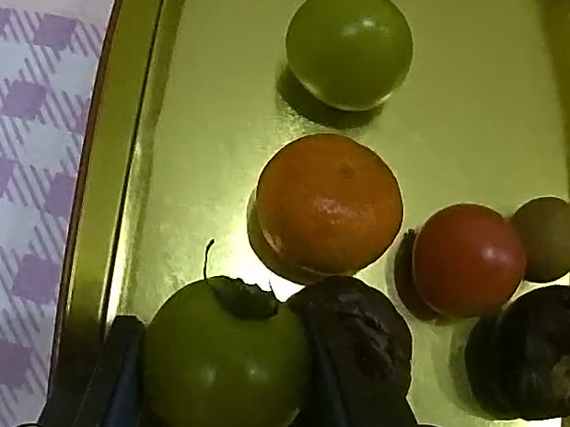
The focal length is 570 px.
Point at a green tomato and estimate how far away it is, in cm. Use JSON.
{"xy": [351, 45], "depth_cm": 14.6}
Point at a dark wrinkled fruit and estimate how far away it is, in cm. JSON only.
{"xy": [540, 357], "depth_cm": 12.5}
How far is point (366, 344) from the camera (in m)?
0.12
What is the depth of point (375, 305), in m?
0.13
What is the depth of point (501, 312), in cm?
14.6
